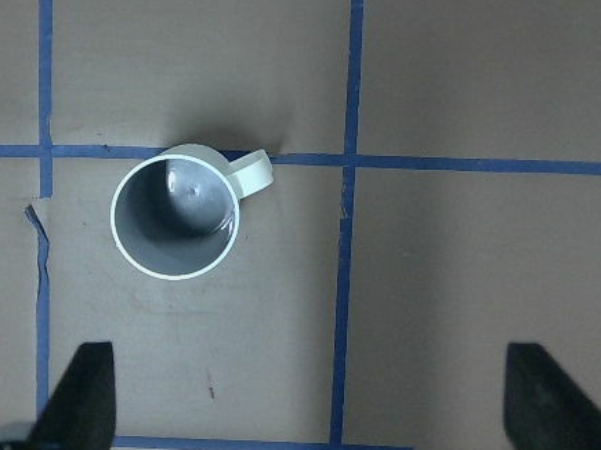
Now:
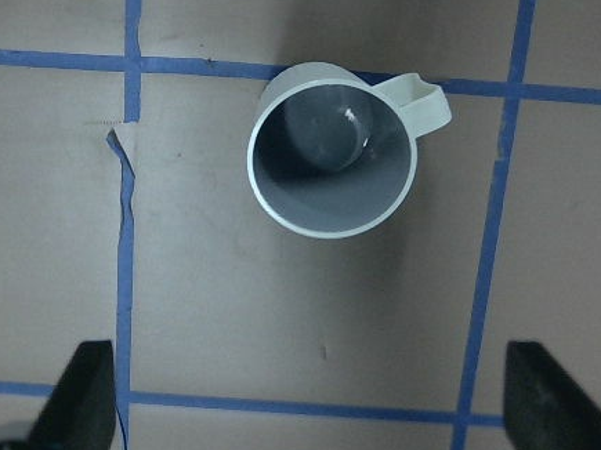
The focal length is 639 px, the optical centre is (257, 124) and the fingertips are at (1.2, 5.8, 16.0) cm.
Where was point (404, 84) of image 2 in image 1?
[250, 158]
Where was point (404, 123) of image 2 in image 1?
[230, 186]
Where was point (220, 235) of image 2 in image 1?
[120, 290]
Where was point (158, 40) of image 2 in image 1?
[65, 132]
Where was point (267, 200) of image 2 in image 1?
[130, 251]
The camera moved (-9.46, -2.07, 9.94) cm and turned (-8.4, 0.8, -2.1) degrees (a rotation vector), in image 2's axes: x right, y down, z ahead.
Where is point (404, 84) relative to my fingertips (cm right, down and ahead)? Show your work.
Match in image 1: (250, 158)
Lens distortion: small
With the camera's turn undone = (250, 158) rotated by (8.4, -0.8, 2.1) degrees = (242, 64)
Shift in x = 242 - 404 = -162 px
Pixels from centre = 242 - 257 = -15 px
Depth = (focal length · move right - pixels from centre · move ahead) / shift = (639 · (-9.46) - (-15) · 9.94) / (-162) = (-6044.94 - (-149.1)) / (-162) = -5895.84 / (-162) = 36.4 cm
Right of the camera = (x - centre x) · depth / focal length = (404 - 257) · 36.4 / 639 = 8.4 cm
Down from the camera = (y - centre y) · depth / focal length = (84 - 124) · 36.4 / 639 = -2.3 cm
From the fingertips = (right, down, depth) - fingertips = (8.4, -2.3, 36.4) - (1.2, 5.8, 16.0) = (7.2, -8.1, 20.4) cm
Between the fingers? no
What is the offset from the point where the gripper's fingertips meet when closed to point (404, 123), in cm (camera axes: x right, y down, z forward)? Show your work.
Match in image 1: (230, 186)
Lens distortion: small
With the camera's turn undone = (230, 186) rotated by (8.4, -0.8, 2.1) degrees = (221, 91)
Shift in x = 221 - 404 = -183 px
Pixels from centre = 221 - 257 = -36 px
Depth = (focal length · move right - pixels from centre · move ahead) / shift = (639 · (-9.46) - (-36) · 9.94) / (-183) = (-6044.94 - (-357.84)) / (-183) = -5687.1 / (-183) = 31.1 cm
Right of the camera = (x - centre x) · depth / focal length = (404 - 257) · 31.1 / 639 = 7.2 cm
Down from the camera = (y - centre y) · depth / focal length = (123 - 124) · 31.1 / 639 = 0.0 cm
From the fingertips = (right, down, depth) - fingertips = (7.2, 0.0, 31.1) - (1.2, 5.8, 16.0) = (6.0, -5.8, 15.1) cm
Between the fingers? no
